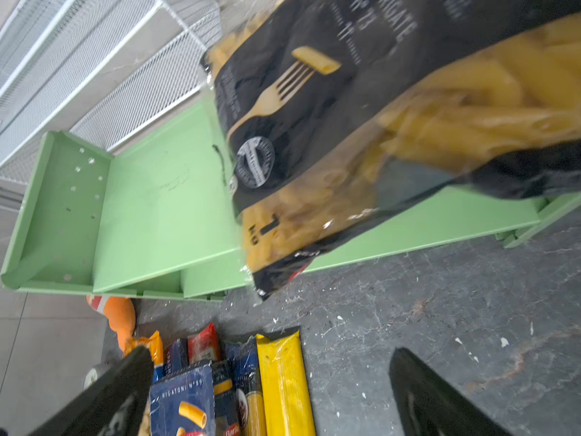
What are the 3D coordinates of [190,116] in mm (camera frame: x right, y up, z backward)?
(-129, 121, -301)

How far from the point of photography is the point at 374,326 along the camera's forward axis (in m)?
0.398

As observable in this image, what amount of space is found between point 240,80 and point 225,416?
0.448m

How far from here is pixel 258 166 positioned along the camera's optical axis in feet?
0.512

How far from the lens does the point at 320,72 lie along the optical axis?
0.136m

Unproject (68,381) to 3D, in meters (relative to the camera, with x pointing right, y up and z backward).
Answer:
(-0.634, -0.437, -0.647)

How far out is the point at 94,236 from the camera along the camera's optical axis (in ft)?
1.042

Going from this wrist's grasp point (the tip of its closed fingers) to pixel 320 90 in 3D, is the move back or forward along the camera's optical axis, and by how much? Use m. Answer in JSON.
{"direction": "forward", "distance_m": 0.040}

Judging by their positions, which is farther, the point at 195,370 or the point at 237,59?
the point at 195,370

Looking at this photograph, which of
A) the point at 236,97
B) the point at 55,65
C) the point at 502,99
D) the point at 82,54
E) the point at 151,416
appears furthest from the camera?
the point at 151,416

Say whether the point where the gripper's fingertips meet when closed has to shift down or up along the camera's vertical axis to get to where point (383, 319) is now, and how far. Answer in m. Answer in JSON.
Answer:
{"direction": "down", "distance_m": 0.098}

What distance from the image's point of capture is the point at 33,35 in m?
0.288

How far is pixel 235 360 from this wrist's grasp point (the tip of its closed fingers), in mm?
423

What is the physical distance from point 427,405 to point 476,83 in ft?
0.337

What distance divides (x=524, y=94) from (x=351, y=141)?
59mm

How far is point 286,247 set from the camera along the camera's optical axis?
0.139m

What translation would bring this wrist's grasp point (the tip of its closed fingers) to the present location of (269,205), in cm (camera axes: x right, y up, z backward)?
(-0.5, 5.7, -5.4)

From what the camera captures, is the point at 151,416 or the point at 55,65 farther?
the point at 151,416

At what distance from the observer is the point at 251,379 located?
42.7 centimetres

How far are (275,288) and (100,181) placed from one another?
0.342 m

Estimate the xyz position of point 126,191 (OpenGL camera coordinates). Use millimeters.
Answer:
(-225, 34, -318)

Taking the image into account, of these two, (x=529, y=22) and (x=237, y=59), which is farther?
(x=237, y=59)

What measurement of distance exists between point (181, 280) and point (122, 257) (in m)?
0.169

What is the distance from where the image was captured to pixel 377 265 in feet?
1.381

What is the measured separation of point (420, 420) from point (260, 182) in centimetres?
12.6

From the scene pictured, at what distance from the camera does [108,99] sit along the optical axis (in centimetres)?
38.5

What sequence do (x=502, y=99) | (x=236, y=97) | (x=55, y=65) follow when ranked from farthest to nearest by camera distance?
1. (x=55, y=65)
2. (x=236, y=97)
3. (x=502, y=99)
